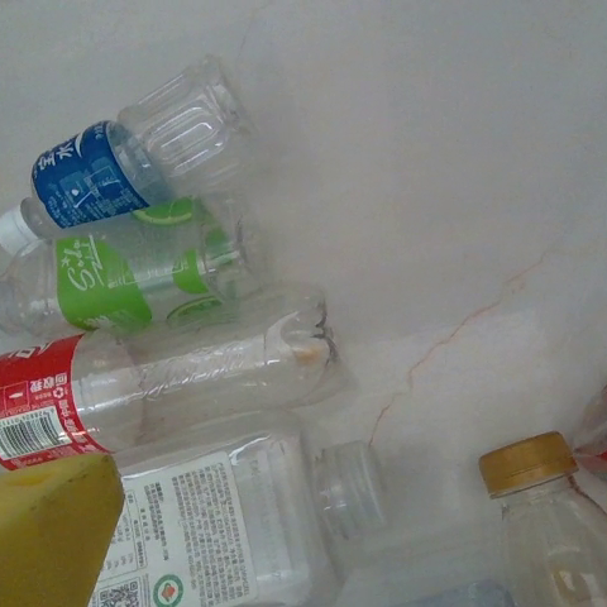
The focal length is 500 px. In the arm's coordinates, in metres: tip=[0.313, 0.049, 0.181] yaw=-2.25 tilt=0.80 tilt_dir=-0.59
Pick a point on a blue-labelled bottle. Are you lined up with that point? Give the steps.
Blue-labelled bottle: at (176, 144)
Going straight down, the gripper lands at: (394, 476)
Error right in the image ≈ -0.108 m
Error up in the image ≈ 0.163 m
Image right, in the arm's axes = (cos(yaw), sin(yaw)) = (cos(-2.25), sin(-2.25)) = (-0.628, -0.778)
Image up, in the arm's axes = (-sin(yaw), cos(yaw)) = (0.778, -0.628)
Move = error right · image right + error up · image up = -0.108 · (-0.628, -0.778) + 0.163 · (0.778, -0.628) = (0.195, -0.018) m
New position = tip + move = (0.313, 0.049) + (0.195, -0.018) = (0.508, 0.031) m
Length of the move = √(0.195² + (-0.018)²) = 0.196 m
Lined up (within 0.02 m)? 0.196 ≥ 0.02, so no
